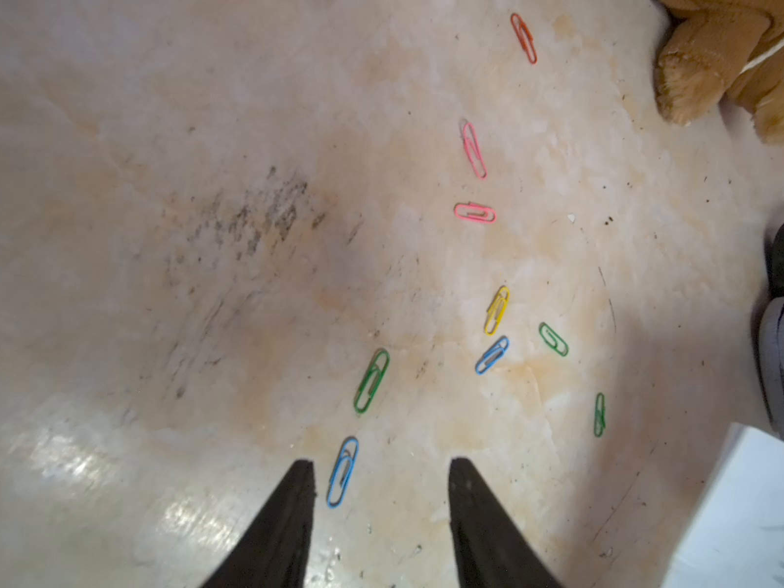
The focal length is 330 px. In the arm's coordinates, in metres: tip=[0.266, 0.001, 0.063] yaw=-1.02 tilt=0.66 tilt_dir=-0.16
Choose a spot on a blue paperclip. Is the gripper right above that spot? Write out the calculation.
Blue paperclip: pixel (342, 471)
Spot straight below the gripper: (323, 416)
Gap right in the picture ≈ 0.010 m
Gap up in the picture ≈ -0.024 m
Picture right, in the arm's axes = (cos(yaw), sin(yaw)) = (cos(-1.02), sin(-1.02)) = (0.523, -0.852)
Picture up, in the arm's axes = (-sin(yaw), cos(yaw)) = (0.852, 0.523)
Move = gap right * picture right + gap up * picture up = 0.010 * (0.523, -0.852) + (-0.024) * (0.852, 0.523) = (-0.015, -0.021) m
New position = tip + move = (0.266, 0.001) + (-0.015, -0.021) = (0.251, -0.020) m
Distance to move = sqrt((-0.015)^2 + (-0.021)^2) = 0.026 m
Lined up (within 0.02 m)? 0.026 >= 0.02, so no
